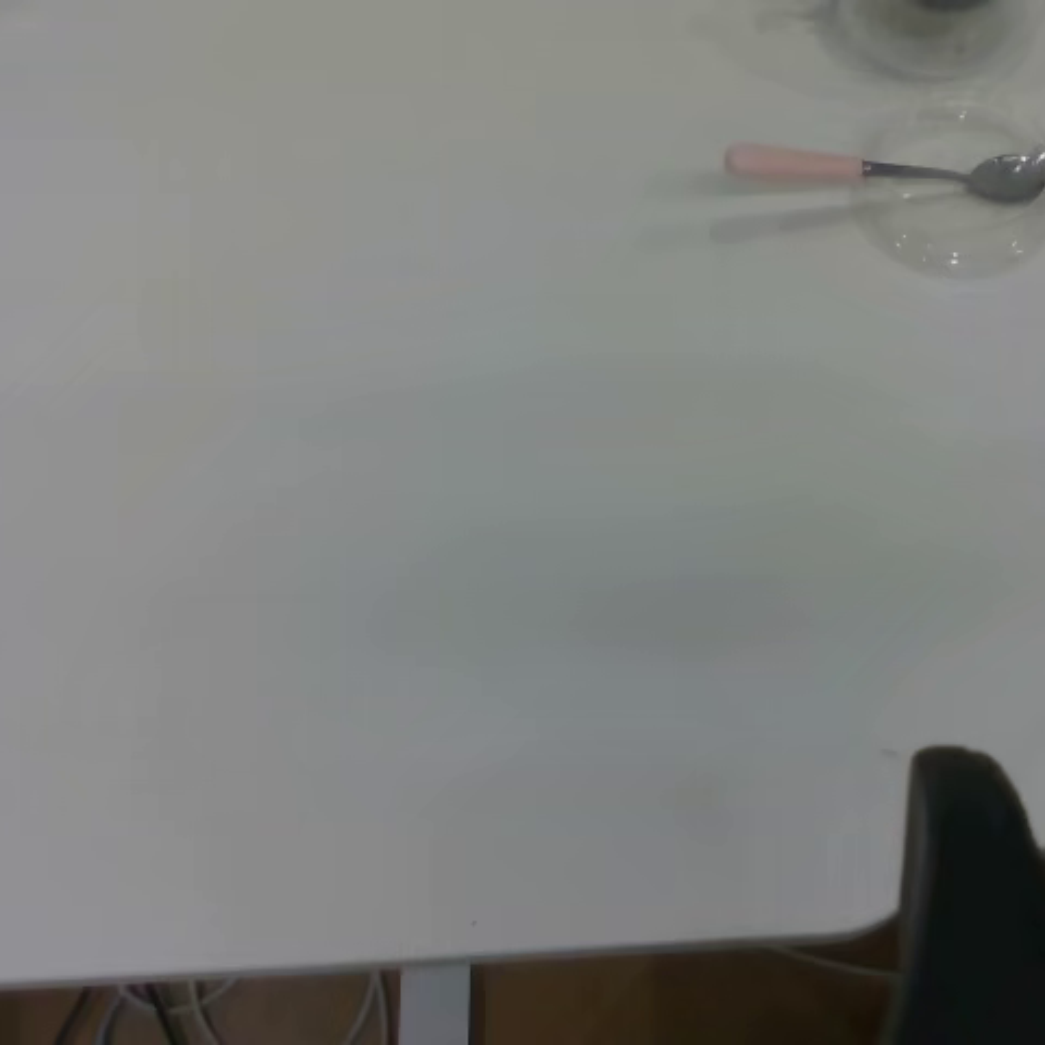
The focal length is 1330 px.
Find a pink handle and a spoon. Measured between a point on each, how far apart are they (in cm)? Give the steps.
Pink handle: pixel (750, 162), depth ≈ 54.8 cm
Spoon: pixel (1006, 179), depth ≈ 57.5 cm
Difference in the image plane ≈ 11.1 cm
Depth difference = 57.5 - 54.8 = 2.7 cm
Total distance = √(difference in the image plane² + depth difference²) = √(11.1² + 2.7²) = 11.4 cm
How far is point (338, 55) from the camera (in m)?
0.605
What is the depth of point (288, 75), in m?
0.601
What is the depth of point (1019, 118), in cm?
58.9
